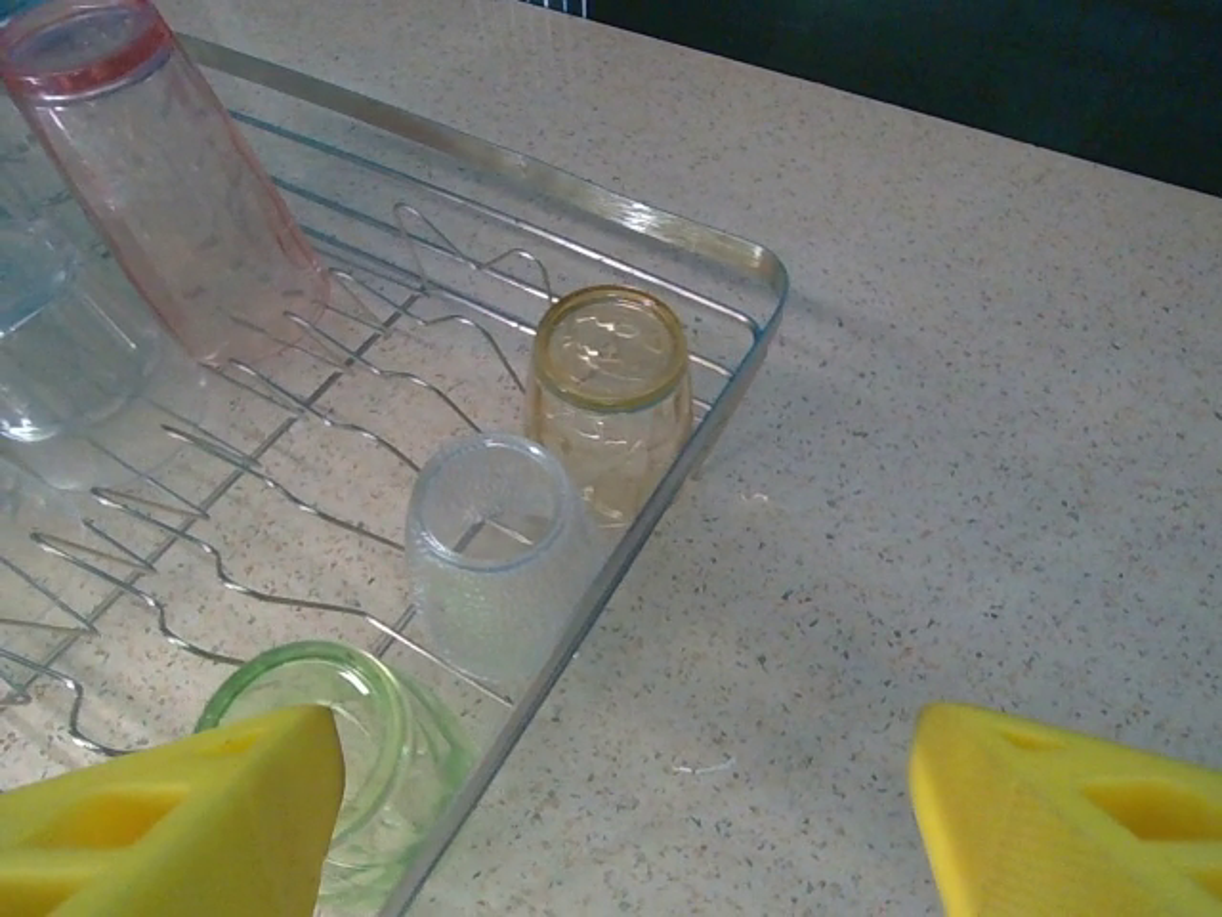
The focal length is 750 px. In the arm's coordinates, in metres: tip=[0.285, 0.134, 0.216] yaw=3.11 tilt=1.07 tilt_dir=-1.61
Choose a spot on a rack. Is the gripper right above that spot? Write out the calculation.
Rack: pixel (260, 543)
Going straight down, the gripper lands at: (626, 900)
Gap right in the image ≈ -0.166 m
Gap up in the image ≈ 0.144 m
Image right, in the arm's axes = (cos(yaw), sin(yaw)) = (cos(3.11), sin(3.11)) = (-1.000, 0.032)
Image up, in the arm's axes = (-sin(yaw), cos(yaw)) = (-0.032, -1.000)
Move = gap right × image right + gap up × image up = -0.166 × (-1.000, 0.032) + 0.144 × (-0.032, -1.000) = (0.161, -0.149) m
Goal = tip + move = (0.285, 0.134) + (0.161, -0.149) = (0.446, -0.015) m
Distance to move = √(0.161² + (-0.149)²) = 0.219 m
Lined up (within 0.02 m)? 0.219 ≥ 0.02, so no
